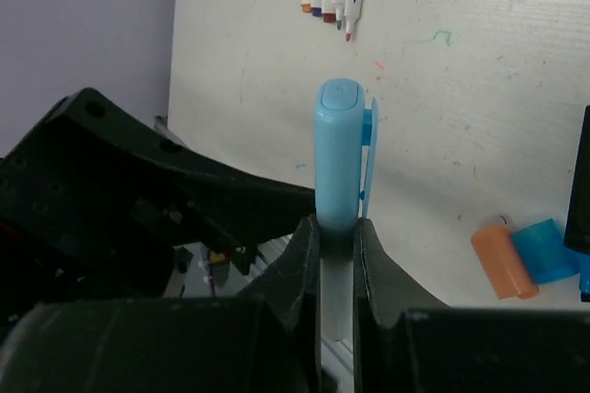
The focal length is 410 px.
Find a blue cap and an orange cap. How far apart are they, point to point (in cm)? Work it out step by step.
Blue cap: pixel (548, 262), depth ≈ 21.5 cm
Orange cap: pixel (503, 265), depth ≈ 22.8 cm
Difference in the image plane ≈ 2.0 cm
Depth difference = 22.8 − 21.5 = 1.3 cm
Distance = √(difference in the image plane² + depth difference²) = √(2.0² + 1.3²) = 2.4 cm
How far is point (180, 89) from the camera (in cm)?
65.4
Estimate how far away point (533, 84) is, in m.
0.23
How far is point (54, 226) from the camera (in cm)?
15.1
